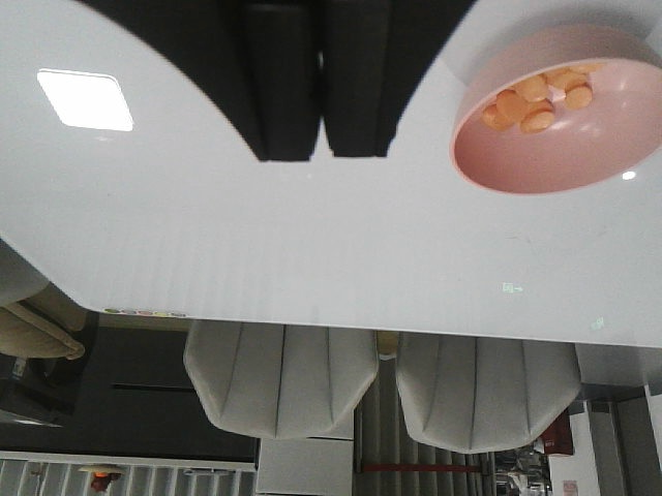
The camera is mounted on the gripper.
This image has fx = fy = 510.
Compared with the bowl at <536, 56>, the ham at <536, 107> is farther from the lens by 79 millimetres.
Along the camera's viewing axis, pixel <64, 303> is 1499 millimetres out.
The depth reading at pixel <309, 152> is 113 millimetres.
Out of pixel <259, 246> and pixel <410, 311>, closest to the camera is pixel <259, 246>.
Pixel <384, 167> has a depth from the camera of 460 millimetres.
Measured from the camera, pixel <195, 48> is 74 millimetres away.
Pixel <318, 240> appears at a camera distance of 604 millimetres.
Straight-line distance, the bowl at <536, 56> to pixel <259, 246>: 407 millimetres.
